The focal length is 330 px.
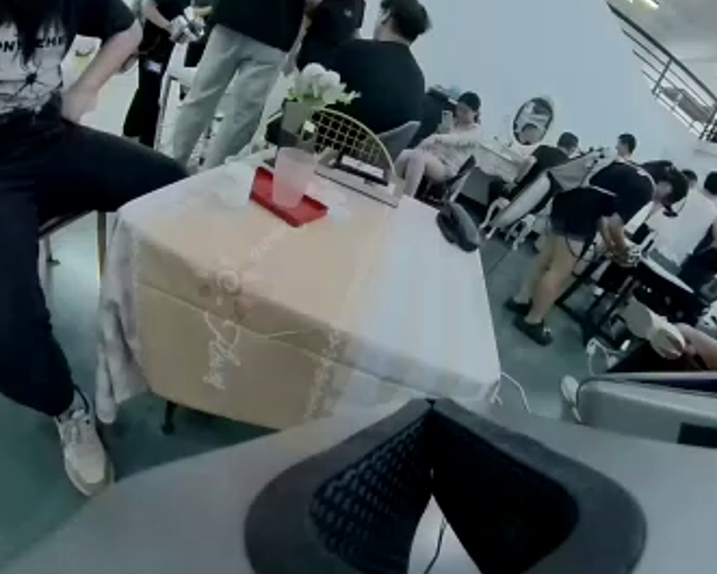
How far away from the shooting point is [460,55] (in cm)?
270.1

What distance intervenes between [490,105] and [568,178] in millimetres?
2135

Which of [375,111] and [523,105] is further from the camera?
[523,105]

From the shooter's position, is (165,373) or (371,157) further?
(371,157)

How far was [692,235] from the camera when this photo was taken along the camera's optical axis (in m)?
1.91

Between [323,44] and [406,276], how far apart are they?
2.21 metres

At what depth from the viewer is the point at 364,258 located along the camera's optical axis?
1.919ft

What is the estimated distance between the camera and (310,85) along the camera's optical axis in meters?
0.73

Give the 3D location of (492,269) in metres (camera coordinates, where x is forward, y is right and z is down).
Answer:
(2.356, 1.023, -0.119)

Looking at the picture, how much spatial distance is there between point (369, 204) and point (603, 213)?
1.27m

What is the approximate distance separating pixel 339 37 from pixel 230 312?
232.5cm

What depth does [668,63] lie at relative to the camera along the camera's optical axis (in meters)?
2.74

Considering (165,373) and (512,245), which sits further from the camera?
(512,245)

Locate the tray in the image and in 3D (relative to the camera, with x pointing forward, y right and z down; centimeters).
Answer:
(263, 193), at (63.1, -19.2, -17.9)

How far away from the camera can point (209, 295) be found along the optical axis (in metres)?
0.45

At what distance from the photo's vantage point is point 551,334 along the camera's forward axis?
191.4cm

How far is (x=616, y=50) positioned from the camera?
7.767 feet

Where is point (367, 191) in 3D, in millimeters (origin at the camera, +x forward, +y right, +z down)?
(815, 18, -243)
